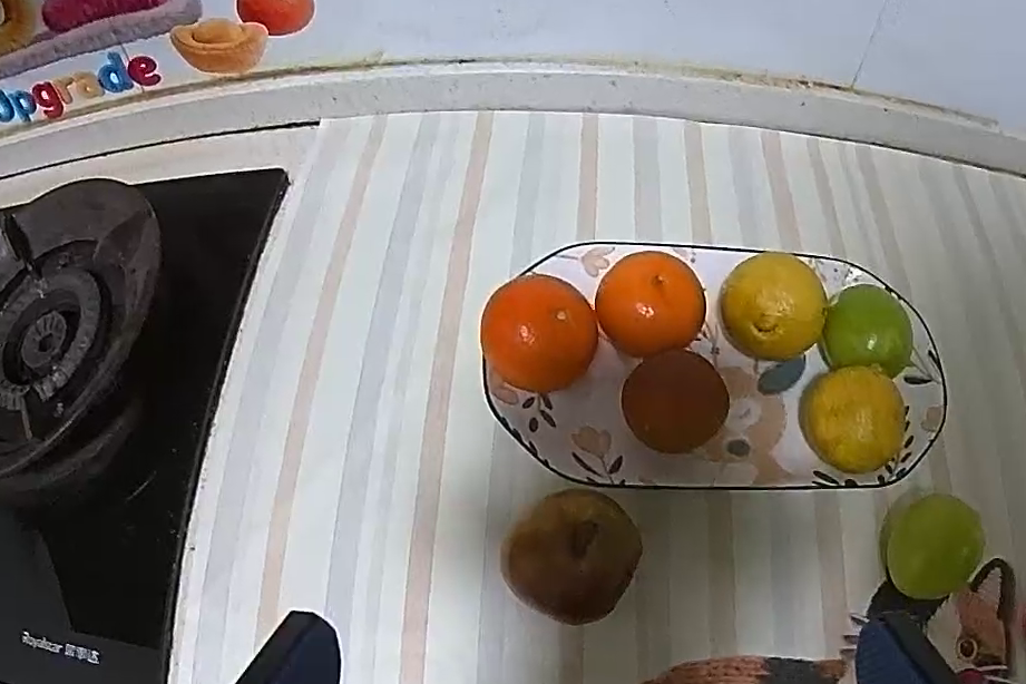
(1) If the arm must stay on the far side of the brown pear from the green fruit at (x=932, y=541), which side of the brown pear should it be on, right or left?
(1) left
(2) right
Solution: 1
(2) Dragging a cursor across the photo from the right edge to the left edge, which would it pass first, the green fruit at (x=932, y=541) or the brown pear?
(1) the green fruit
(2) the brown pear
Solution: 1
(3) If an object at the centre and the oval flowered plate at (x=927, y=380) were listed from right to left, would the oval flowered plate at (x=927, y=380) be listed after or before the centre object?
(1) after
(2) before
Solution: 2
